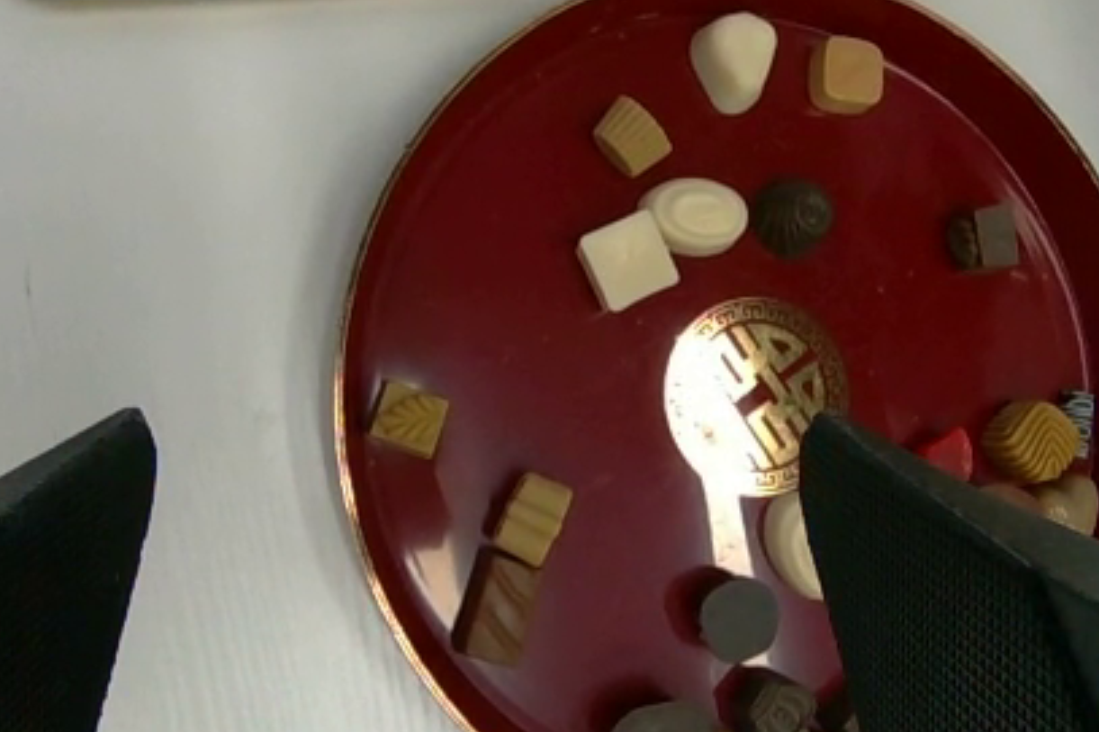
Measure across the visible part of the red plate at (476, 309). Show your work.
Real size ≈ 29.7 cm
Edges: (446, 706), (1019, 81)
Size in the image = √((1019 − 446)² + (706 − 81)²) = 848 px
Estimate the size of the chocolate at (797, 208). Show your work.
Real size ≈ 2.8 cm
Edges: (764, 243), (819, 187)
Size in the image = √((819 − 764)² + (243 − 187)²) = 78 px
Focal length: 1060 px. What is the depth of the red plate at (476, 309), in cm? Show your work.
Distance = focal length × real size ÷ size in the image = 1060 × 29.7 ÷ 848 = 37.1 cm
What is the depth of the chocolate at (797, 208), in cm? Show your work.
Distance = focal length × real size ÷ size in the image = 1060 × 2.8 ÷ 78 = 38.1 cm
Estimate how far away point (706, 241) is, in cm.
36.6
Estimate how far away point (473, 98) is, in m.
0.352
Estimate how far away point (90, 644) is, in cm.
12.5
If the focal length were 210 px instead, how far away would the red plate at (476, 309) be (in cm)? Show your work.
Distance = focal length × real size ÷ size in the image = 210 × 29.7 ÷ 848 = 7.4 cm
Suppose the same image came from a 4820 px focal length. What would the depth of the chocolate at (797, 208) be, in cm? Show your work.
Distance = focal length × real size ÷ size in the image = 4820 × 2.8 ÷ 78 = 173.0 cm
